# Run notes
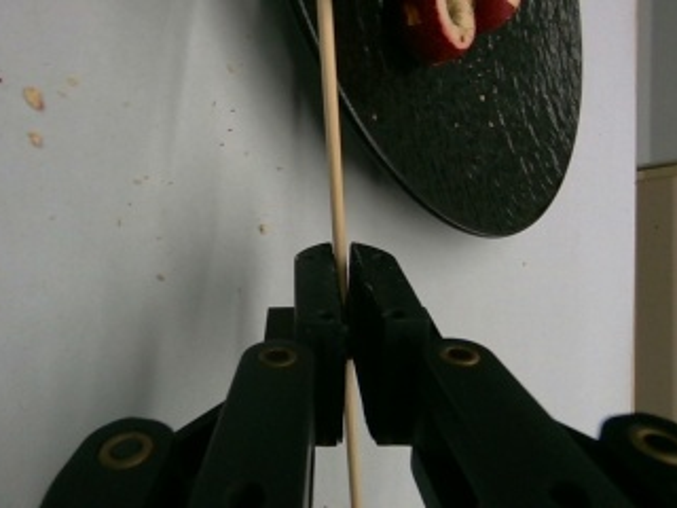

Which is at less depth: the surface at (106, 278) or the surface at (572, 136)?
the surface at (106, 278)
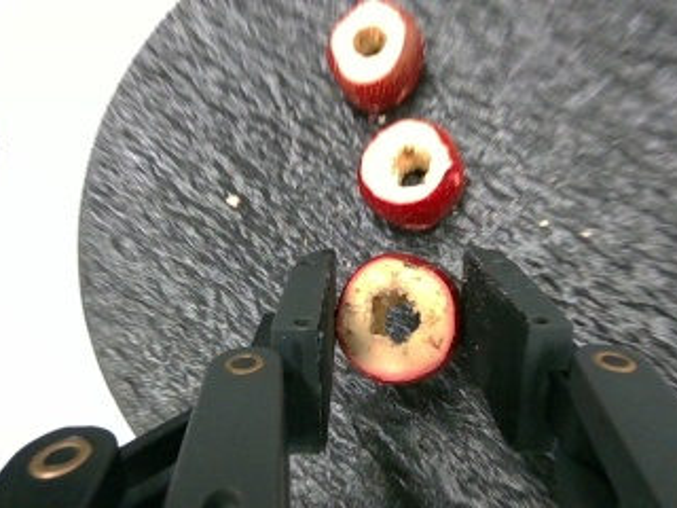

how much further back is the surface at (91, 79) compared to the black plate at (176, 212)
about 4.1 cm
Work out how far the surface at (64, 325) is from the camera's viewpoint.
about 18.5 cm
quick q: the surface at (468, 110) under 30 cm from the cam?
yes
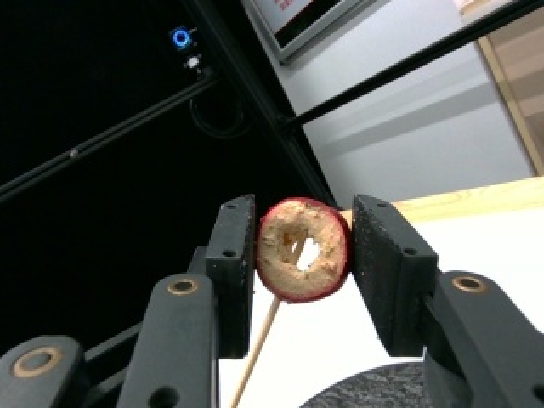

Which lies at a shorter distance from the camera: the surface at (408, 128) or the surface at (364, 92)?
the surface at (364, 92)
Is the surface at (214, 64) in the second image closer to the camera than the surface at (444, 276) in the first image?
yes
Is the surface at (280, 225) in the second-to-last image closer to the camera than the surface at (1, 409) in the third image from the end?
no
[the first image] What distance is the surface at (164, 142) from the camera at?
about 10.6 cm
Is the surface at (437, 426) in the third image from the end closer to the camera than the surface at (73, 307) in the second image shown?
yes
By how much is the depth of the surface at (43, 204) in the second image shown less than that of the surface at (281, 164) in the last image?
141.1 cm
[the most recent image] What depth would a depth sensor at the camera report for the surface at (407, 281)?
about 7.3 cm
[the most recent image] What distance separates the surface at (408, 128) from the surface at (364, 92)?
about 41.7 cm
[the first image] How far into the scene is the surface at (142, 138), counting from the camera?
about 10.2 cm
